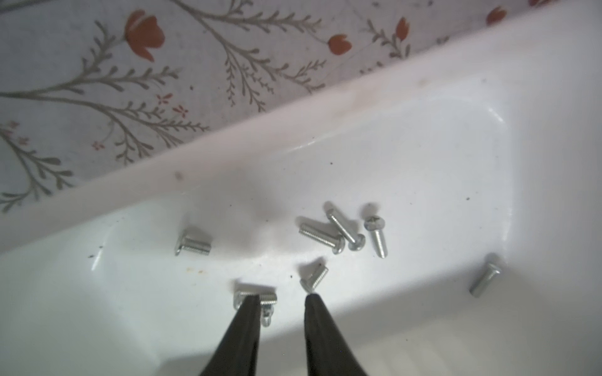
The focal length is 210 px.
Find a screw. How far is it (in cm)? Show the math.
Pixel: (356, 239)
Edge pixels: (332, 208), (361, 248)
Size in the image = √((361 - 332)² + (248 - 208)²) = 49 px
Real size ≈ 2.5 cm
Depth = focal length × real size / size in the image = 210 × 2.5 / 49 = 10.7 cm
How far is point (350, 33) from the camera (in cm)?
8.5
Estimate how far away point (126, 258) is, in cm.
10.5
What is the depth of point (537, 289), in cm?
11.6
